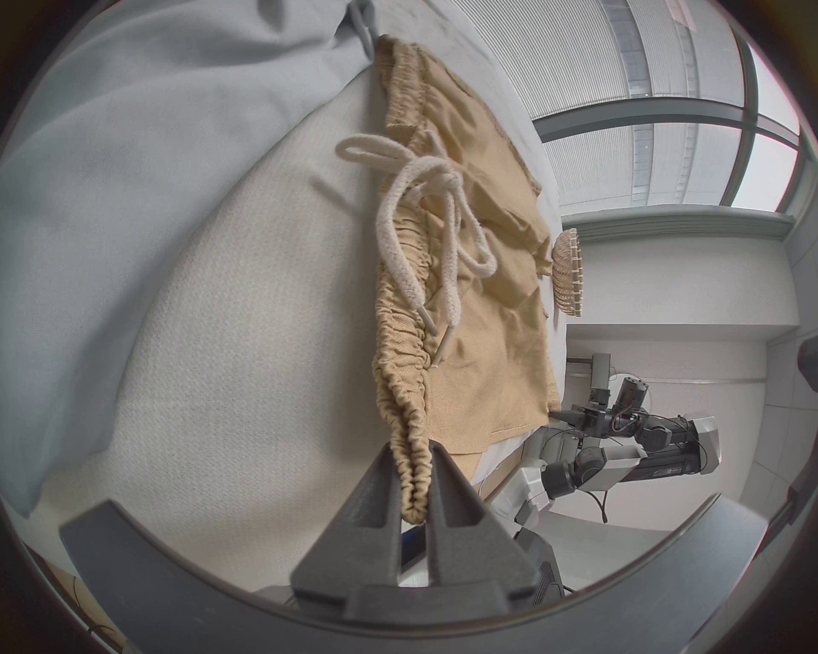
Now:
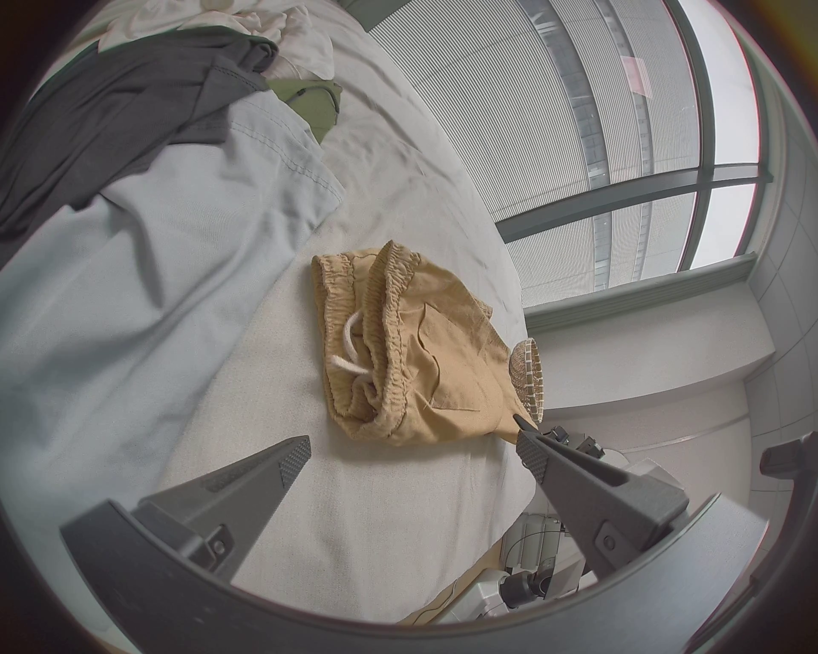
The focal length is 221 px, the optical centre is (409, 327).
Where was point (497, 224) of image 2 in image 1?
[534, 122]
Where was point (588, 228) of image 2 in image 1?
[628, 142]
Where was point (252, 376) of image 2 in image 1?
[349, 131]
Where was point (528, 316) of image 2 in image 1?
[564, 224]
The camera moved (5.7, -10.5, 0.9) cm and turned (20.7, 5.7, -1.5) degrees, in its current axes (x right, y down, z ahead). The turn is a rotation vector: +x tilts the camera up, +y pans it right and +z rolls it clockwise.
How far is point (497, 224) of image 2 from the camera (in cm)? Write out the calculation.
Match in image 1: (534, 122)
Lens distortion: too large to triangulate
Estimated depth ≈ 137.1 cm
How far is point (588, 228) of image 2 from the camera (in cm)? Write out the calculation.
Match in image 1: (628, 142)
Lens distortion: too large to triangulate
Estimated depth ≈ 112.9 cm
